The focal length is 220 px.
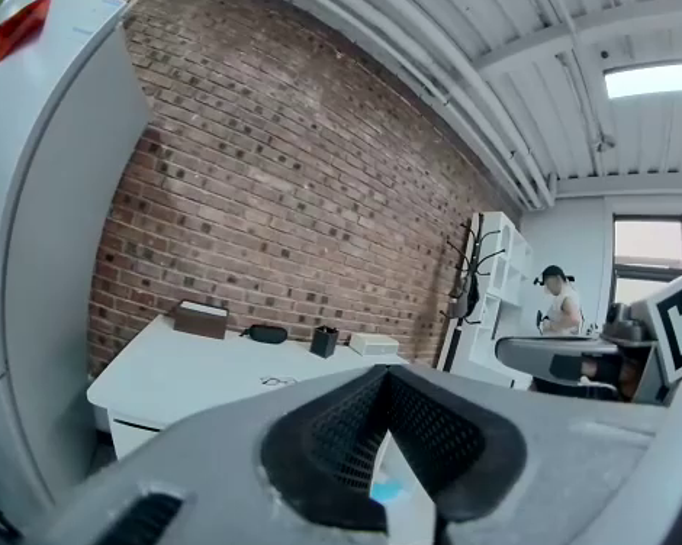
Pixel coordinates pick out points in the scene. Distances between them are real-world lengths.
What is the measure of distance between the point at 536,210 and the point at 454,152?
5.568ft

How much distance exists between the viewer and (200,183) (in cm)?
83.6

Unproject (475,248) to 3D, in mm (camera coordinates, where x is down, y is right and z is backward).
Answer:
(-154, 878, -1260)

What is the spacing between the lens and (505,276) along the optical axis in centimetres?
150.2

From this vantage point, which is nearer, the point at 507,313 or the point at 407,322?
the point at 407,322

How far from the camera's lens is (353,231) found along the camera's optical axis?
1.189 m

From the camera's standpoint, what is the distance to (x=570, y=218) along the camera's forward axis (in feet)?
5.577

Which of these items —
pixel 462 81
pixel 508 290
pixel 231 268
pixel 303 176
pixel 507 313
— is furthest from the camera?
pixel 507 313

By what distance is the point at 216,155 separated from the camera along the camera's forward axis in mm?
844

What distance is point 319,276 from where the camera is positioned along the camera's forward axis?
1134 mm

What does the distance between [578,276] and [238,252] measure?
10.158 feet

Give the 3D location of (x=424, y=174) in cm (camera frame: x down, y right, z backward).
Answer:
(-70.3, 57.6, -138.7)

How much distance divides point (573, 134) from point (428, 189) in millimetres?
1801

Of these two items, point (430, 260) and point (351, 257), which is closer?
point (351, 257)

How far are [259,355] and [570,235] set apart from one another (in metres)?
3.188

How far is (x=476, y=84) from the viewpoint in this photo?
37.98 inches

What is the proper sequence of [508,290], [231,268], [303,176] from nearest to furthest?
1. [231,268]
2. [303,176]
3. [508,290]

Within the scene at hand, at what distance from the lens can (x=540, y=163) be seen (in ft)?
5.647

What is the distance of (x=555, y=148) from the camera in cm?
144.5

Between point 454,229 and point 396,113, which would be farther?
point 454,229

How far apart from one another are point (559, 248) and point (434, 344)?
6.529ft

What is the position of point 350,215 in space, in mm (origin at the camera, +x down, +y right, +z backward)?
(-312, 46, -1170)

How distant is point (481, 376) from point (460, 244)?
1070 mm
